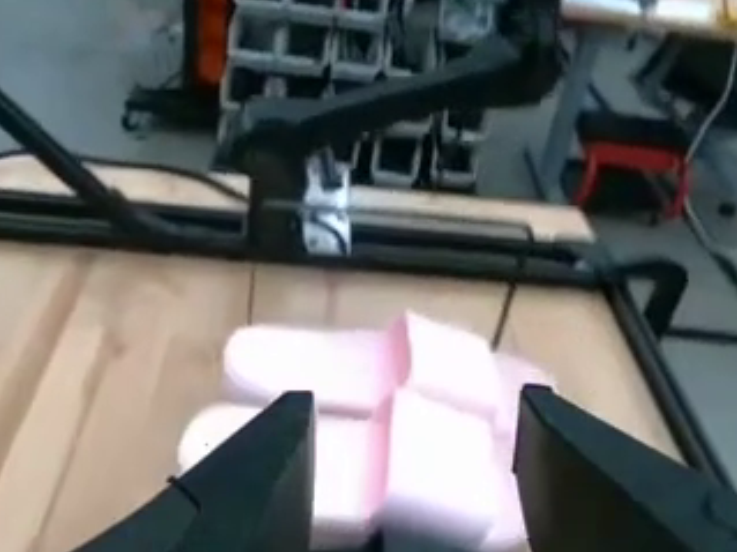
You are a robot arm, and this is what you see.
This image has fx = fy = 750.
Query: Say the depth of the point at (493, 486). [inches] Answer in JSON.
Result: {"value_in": 18.0}
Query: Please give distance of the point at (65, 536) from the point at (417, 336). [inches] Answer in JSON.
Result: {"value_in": 10.9}
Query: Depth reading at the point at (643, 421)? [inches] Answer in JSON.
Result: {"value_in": 25.9}
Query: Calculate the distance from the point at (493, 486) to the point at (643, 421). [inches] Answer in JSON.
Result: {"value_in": 10.2}
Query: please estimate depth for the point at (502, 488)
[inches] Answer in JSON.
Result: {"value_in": 18.4}
